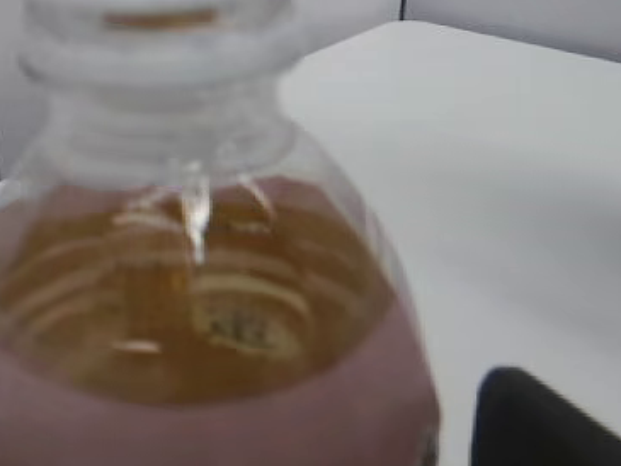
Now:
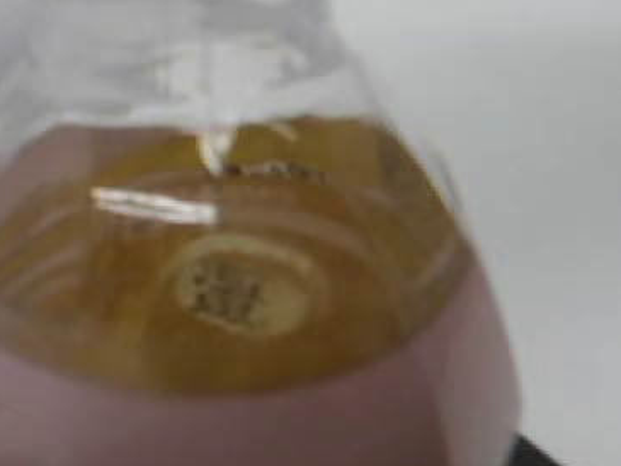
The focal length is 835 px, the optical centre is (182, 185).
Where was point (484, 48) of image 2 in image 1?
[614, 218]
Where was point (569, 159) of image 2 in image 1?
out of view
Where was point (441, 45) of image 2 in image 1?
[573, 201]
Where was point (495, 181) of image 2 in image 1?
[595, 340]
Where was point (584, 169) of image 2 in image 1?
out of view
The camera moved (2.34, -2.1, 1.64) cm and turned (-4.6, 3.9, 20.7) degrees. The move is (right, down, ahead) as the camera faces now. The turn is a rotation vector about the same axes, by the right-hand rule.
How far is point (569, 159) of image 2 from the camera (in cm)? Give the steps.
Same point in image 1: out of view, so can't triangulate
Depth ≈ 31.8 cm
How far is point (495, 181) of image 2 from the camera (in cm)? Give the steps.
Same point in image 1: (595, 340)
Lens distortion: small
Without the rotation = (595, 340) rotated by (4.6, -3.9, -20.7) degrees = (541, 129)
Disparity in y = 129 - 181 = -52 px
Pixels from centre = 129 - 185 = -56 px
Depth = (focal length * move down - pixels from centre * move ahead) / disparity = (835 * (-2.1) - (-56) * 1.64) / (-52) = (-1753.5 - (-91.84)) / (-52) = -1661.66 / (-52) = 32.0 cm
